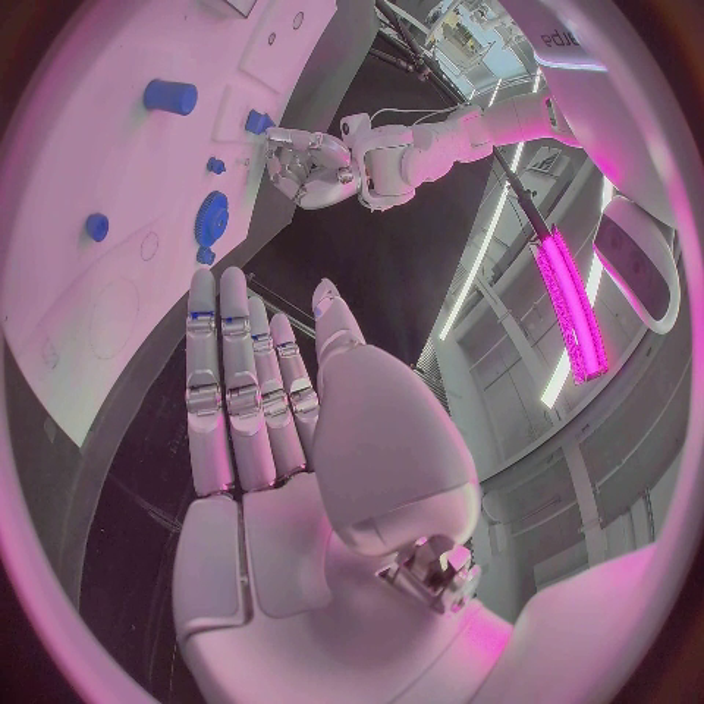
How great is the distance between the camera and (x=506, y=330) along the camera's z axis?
79.00 inches

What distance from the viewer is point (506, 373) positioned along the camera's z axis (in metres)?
2.280

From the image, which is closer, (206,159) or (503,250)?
(206,159)

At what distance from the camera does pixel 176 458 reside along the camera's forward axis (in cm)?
52.4

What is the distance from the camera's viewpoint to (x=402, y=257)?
3.810ft

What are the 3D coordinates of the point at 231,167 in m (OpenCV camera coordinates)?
(-0.152, -0.195, 0.193)

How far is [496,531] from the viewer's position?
115.8 centimetres

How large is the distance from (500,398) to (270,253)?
3.046 metres

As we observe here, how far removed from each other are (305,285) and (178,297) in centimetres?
87.3

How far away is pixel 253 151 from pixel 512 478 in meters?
2.314

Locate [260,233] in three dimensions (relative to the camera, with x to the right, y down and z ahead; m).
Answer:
(-0.223, -0.246, 0.455)

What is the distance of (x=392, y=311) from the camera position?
4.211 feet

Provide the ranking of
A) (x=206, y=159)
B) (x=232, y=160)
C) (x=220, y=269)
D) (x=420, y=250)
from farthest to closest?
(x=420, y=250), (x=220, y=269), (x=232, y=160), (x=206, y=159)

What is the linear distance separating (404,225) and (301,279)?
671 mm

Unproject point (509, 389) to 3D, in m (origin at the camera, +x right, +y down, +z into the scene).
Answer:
(2.286, 0.427, 2.191)

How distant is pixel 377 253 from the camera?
111.7 cm

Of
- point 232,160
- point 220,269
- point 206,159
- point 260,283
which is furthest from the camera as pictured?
point 260,283

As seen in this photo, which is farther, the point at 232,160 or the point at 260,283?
the point at 260,283

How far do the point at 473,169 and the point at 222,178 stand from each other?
65.06 inches

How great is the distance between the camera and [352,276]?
1.131 metres

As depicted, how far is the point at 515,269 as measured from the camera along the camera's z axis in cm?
229.7

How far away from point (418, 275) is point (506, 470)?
64.51 inches

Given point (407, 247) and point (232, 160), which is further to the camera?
point (407, 247)
